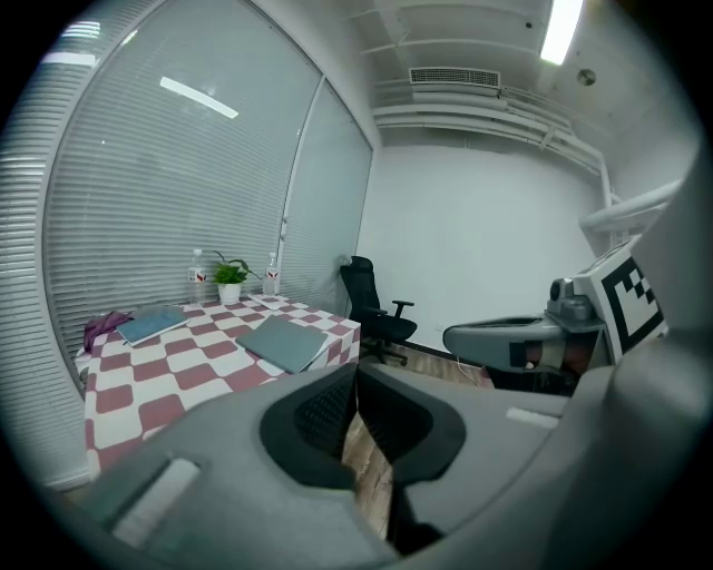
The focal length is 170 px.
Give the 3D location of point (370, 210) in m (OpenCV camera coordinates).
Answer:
(0.195, -0.909, 2.015)

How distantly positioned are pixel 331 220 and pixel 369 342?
1.280m

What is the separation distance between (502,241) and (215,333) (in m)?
2.444

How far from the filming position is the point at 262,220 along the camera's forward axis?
2.632 feet

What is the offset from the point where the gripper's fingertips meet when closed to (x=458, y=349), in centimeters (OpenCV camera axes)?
(8.3, 0.5, 1.8)

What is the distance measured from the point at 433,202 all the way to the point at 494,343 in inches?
82.60

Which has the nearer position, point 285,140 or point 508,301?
point 285,140

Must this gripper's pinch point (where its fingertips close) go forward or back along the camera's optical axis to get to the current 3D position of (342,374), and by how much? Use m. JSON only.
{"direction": "back", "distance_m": 0.019}

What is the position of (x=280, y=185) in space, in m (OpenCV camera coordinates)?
(-0.427, -0.560, 0.838)

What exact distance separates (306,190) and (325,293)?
0.899 m

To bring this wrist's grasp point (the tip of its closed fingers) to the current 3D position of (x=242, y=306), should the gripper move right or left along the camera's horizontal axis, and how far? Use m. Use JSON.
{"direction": "left", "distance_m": 0.487}

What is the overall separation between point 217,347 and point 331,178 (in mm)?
1365

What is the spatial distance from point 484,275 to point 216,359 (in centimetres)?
221.9

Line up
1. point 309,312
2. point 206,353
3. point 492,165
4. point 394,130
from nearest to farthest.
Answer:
1. point 206,353
2. point 309,312
3. point 492,165
4. point 394,130

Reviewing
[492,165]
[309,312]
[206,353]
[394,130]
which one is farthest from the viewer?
[394,130]

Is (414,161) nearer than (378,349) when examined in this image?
No

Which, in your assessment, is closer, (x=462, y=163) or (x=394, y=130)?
(x=462, y=163)

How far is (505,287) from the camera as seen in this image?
1534 mm

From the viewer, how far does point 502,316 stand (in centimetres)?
155.0

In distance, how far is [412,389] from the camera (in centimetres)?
6.7

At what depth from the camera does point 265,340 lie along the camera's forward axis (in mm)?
414

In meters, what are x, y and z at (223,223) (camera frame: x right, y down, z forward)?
(-0.589, -0.268, 0.618)

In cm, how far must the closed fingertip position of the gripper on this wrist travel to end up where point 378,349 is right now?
163.7

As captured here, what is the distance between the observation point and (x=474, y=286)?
5.471ft

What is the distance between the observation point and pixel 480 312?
1652 mm

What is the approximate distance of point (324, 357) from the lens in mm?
457

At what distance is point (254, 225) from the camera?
2.525ft
